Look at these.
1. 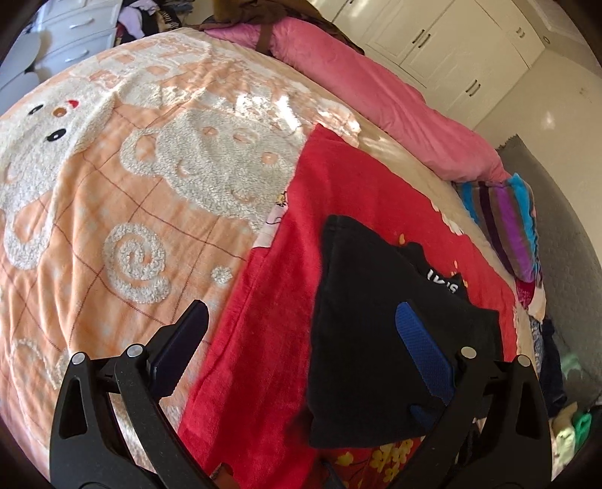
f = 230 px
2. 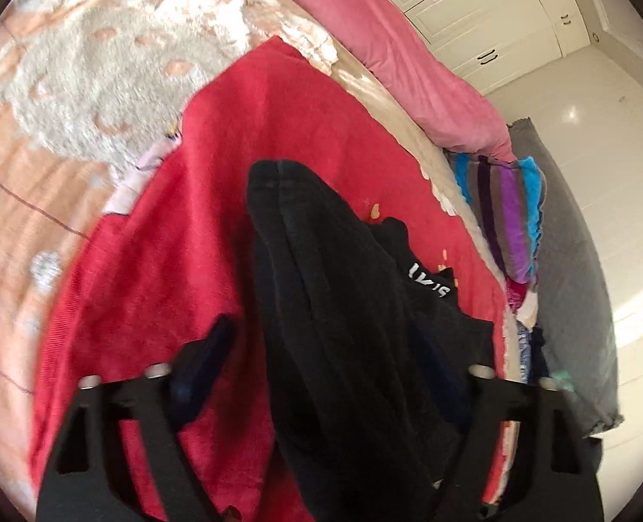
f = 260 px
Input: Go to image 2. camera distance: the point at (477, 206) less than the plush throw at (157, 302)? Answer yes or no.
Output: No.
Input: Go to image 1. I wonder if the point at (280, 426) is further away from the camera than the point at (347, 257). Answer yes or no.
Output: No.
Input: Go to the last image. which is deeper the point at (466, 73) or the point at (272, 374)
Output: The point at (466, 73).
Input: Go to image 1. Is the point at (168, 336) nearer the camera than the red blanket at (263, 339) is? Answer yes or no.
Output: Yes.
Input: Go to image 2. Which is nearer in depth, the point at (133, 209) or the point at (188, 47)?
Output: The point at (133, 209).
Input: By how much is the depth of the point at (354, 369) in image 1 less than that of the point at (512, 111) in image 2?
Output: 1566 mm.
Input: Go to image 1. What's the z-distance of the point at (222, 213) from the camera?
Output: ~216 mm.
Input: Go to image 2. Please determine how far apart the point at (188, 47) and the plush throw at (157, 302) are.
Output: ~214 mm.
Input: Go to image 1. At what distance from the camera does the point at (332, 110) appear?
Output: ~494 mm.
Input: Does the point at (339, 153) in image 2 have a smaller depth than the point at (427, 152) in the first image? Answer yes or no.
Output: Yes.
